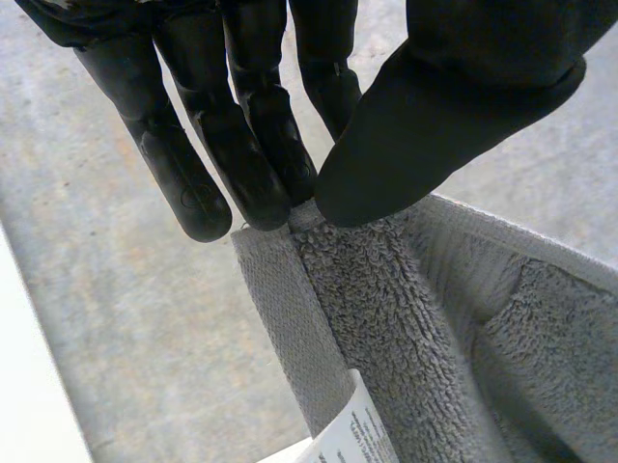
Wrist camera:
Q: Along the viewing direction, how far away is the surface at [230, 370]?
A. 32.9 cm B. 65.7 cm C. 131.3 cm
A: B
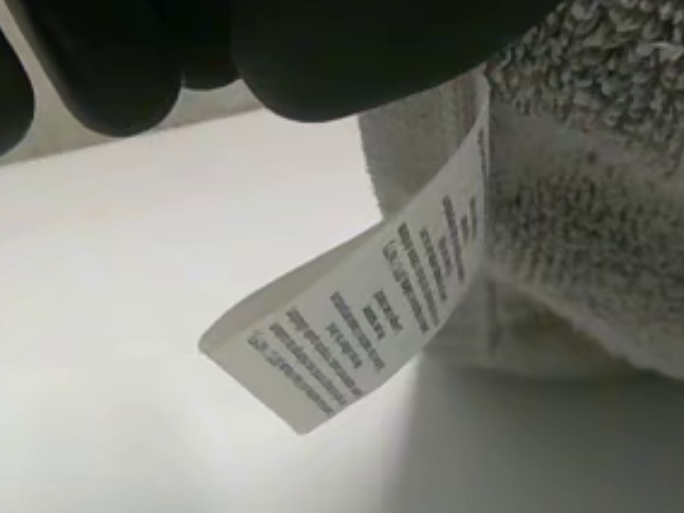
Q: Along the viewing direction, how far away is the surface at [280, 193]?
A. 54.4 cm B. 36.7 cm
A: A
